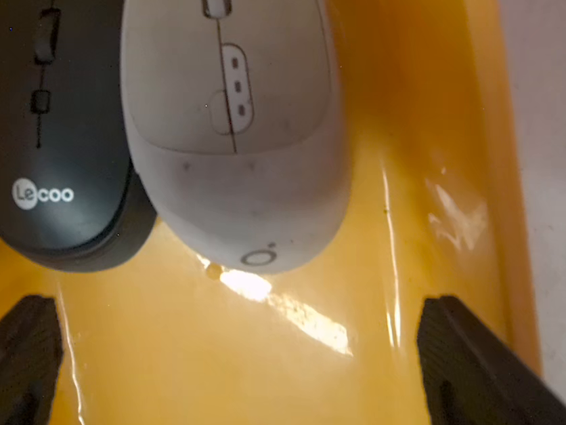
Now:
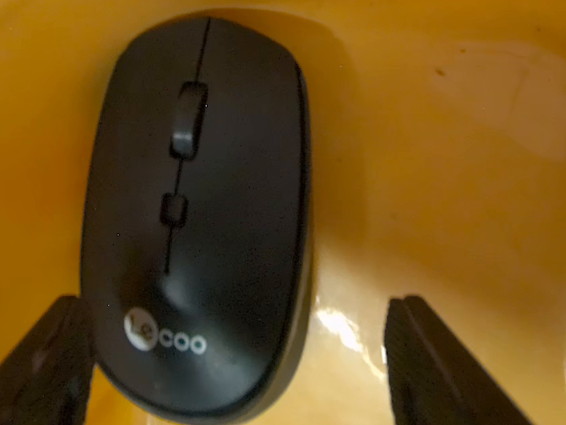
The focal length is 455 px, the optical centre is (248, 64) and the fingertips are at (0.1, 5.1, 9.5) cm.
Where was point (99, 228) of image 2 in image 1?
out of view
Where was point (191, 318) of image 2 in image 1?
[59, 177]
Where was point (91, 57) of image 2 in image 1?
out of view
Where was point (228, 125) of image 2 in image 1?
[74, 31]
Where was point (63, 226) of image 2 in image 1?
out of view
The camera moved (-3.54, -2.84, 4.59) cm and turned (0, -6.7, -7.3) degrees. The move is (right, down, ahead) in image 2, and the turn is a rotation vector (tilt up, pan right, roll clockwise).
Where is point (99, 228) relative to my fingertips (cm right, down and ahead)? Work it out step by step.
In image 1: out of view, so can't triangulate
Estimated depth ≈ 11.5 cm
Right of the camera ≈ -3.8 cm
Down from the camera ≈ 3.9 cm
Offset = (right, down, depth) - fingertips = (-3.8, 3.9, 11.5) - (0.1, 5.1, 9.5) = (-3.9, -1.2, 2.0) cm
Between the fingers? no
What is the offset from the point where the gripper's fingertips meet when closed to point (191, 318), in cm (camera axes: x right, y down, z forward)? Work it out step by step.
In image 1: (59, 177)
Lens distortion: small
Corrected for the turn = (59, 177) rotated by (0, 6.7, 7.3) degrees = (107, 152)
Disparity in y = 152 - 318 = -166 px
Pixels from centre = 152 - 64 = 88 px
Depth = (focal length × move down - pixels from centre × move ahead) / disparity = (455 × (-2.84) - 88 × 4.59) / (-166) = (-1292.2 - 403.92) / (-166) = -1696.12 / (-166) = 10.2 cm
Right of the camera ≈ -1.3 cm
Down from the camera ≈ 5.3 cm
Offset = (right, down, depth) - fingertips = (-1.3, 5.3, 10.2) - (0.1, 5.1, 9.5) = (-1.4, 0.2, 0.7) cm
Between the fingers? yes
